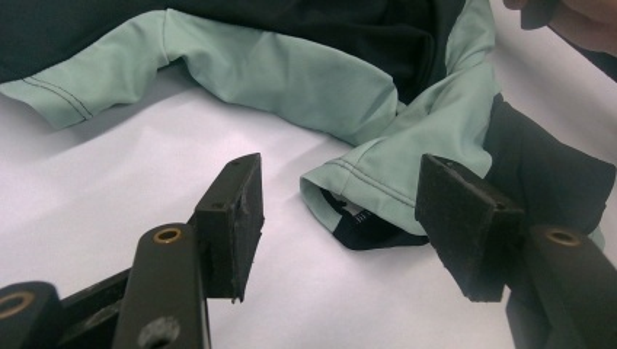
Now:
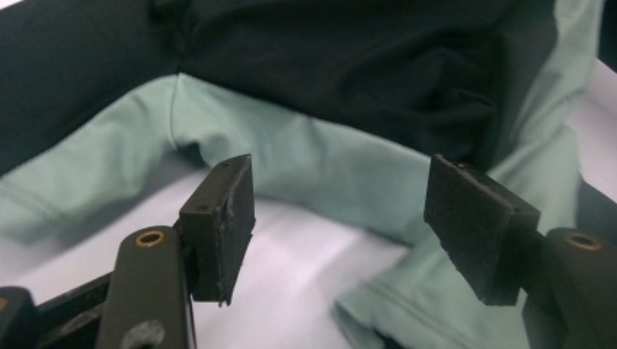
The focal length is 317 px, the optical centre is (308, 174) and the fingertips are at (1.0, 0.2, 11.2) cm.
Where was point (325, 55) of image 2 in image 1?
out of view
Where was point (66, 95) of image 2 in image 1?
[76, 22]
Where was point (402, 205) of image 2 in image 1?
[353, 107]
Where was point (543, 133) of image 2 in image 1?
[470, 63]
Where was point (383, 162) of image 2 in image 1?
[334, 66]
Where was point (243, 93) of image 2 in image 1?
[221, 21]
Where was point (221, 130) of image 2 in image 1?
[204, 48]
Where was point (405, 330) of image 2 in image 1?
[353, 188]
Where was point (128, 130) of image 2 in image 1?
[127, 50]
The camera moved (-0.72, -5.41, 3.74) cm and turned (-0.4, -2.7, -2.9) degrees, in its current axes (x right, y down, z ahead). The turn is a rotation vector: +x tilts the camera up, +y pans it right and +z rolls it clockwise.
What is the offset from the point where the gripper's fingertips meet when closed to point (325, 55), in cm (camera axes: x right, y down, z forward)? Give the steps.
In image 1: out of view, so can't triangulate
Depth by eye ≈ 15.3 cm
Right of the camera = (x - centre x) · depth / focal length = (325 - 308) · 15.3 / 317 = 0.8 cm
Down from the camera = (y - centre y) · depth / focal length = (55 - 174) · 15.3 / 317 = -5.7 cm
Offset = (right, down, depth) - fingertips = (0.8, -5.7, 15.3) - (1.0, 0.2, 11.2) = (-0.2, -5.9, 4.1) cm
If I closed now, would that point be between the fingertips? no
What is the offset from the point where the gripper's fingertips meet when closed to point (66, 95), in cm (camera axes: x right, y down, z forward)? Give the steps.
In image 1: (76, 22)
Lens distortion: small
Corrected for the turn = (76, 22) rotated by (0.4, 2.7, 2.9) degrees = (105, 13)
Disparity in y = 13 - 95 = -82 px
Pixels from centre = 13 - 174 = -161 px
Depth = (focal length · move down - pixels from centre · move ahead) / disparity = (317 · (-5.41) - (-161) · 3.74) / (-82) = (-1714.97 - (-602.14)) / (-82) = -1112.83 / (-82) = 13.6 cm
Right of the camera = (x - centre x) · depth / focal length = (66 - 308) · 13.6 / 317 = -10.4 cm
Down from the camera = (y - centre y) · depth / focal length = (95 - 174) · 13.6 / 317 = -3.4 cm
Offset = (right, down, depth) - fingertips = (-10.4, -3.4, 13.6) - (1.0, 0.2, 11.2) = (-11.4, -3.6, 2.4) cm
If I closed now, would that point be between the fingertips? no
